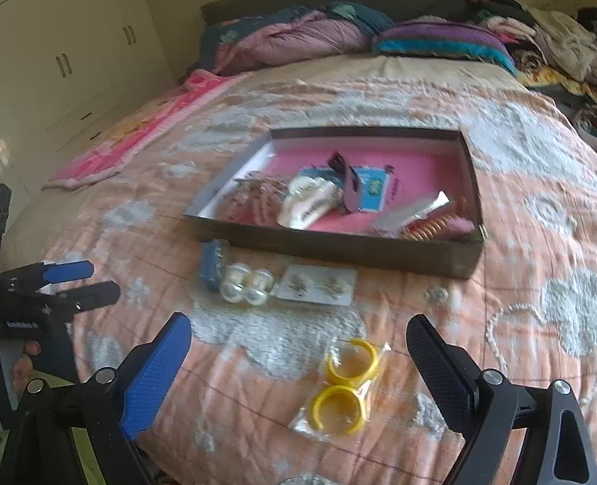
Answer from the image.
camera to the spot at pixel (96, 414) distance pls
5.0 centimetres
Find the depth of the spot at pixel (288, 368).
20.3 centimetres
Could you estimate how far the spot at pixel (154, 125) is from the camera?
79.6 centimetres
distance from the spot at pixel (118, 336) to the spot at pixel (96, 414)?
25.9 centimetres
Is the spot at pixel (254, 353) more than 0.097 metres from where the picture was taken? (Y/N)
Y
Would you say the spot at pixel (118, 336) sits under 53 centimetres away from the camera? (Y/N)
Y
